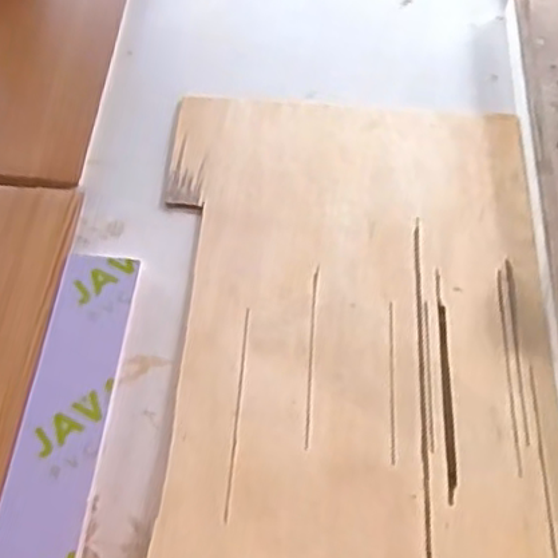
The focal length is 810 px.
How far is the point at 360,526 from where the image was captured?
0.727 meters

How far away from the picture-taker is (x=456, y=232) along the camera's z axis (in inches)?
36.56

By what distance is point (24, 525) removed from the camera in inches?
27.63

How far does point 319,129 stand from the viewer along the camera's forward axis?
39.90 inches

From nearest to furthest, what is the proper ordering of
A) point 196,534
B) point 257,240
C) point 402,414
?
1. point 196,534
2. point 402,414
3. point 257,240

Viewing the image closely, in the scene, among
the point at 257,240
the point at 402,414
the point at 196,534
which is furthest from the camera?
the point at 257,240

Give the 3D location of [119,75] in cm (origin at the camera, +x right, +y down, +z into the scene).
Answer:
(-20.9, -26.6, 104.1)

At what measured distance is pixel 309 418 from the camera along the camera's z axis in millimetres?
790

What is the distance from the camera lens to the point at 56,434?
2.460ft

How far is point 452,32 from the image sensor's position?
1133 millimetres

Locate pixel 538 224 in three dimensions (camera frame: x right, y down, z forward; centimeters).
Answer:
(28.1, -6.0, 92.5)

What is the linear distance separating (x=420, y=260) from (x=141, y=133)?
37.2 cm

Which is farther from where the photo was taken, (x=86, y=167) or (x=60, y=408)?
(x=86, y=167)

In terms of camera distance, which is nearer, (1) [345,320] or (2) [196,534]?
(2) [196,534]

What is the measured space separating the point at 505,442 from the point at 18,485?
1.489 ft

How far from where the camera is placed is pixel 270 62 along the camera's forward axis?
3.571 feet

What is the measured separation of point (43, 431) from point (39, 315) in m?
0.133

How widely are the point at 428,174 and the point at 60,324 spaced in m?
0.464

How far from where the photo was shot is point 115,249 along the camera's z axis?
0.883 meters

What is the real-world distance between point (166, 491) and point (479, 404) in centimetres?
31.0

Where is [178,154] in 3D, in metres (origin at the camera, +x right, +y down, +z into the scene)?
(-0.124, -0.152, 0.978)

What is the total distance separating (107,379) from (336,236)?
1.003 feet
